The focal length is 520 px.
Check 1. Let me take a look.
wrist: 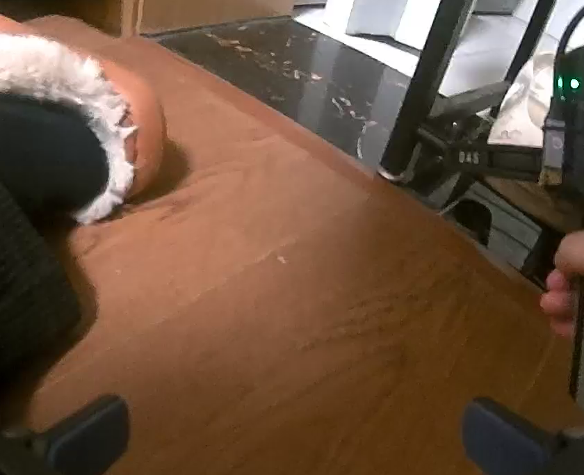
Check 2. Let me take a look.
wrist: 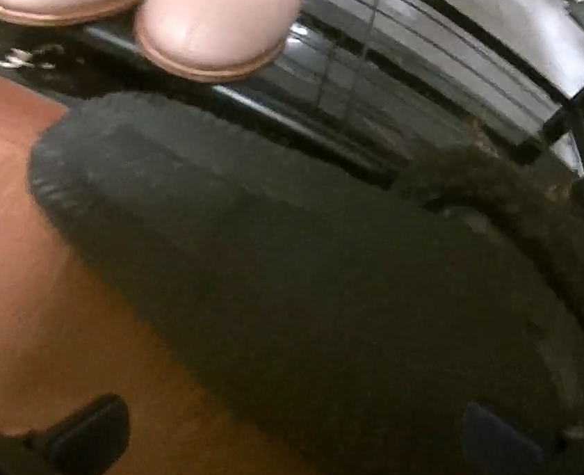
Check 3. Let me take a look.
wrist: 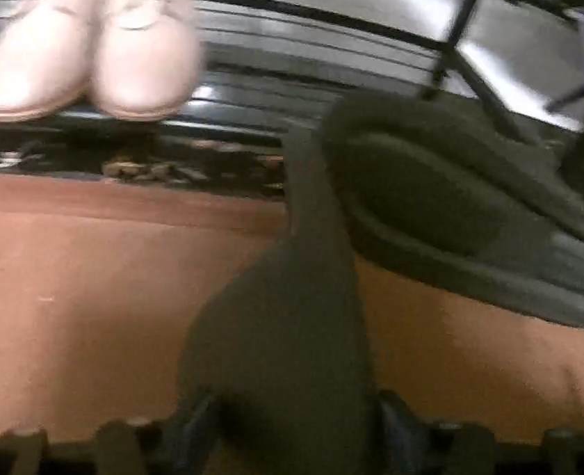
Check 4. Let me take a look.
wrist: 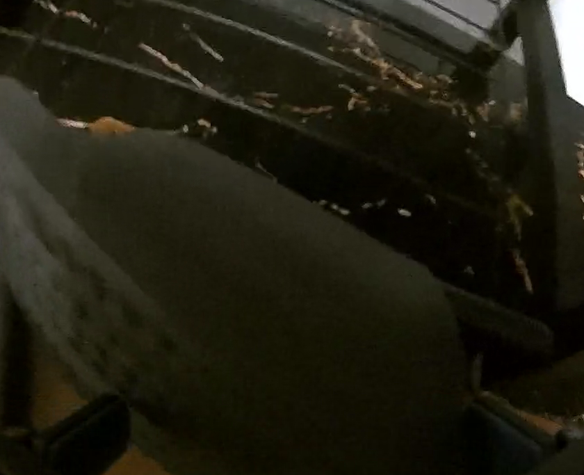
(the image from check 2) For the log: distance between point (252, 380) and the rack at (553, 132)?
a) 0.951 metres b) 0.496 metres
b) 0.496 metres
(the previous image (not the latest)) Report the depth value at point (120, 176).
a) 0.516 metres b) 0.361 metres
b) 0.361 metres
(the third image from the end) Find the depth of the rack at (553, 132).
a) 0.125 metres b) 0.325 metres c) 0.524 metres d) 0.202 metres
c) 0.524 metres
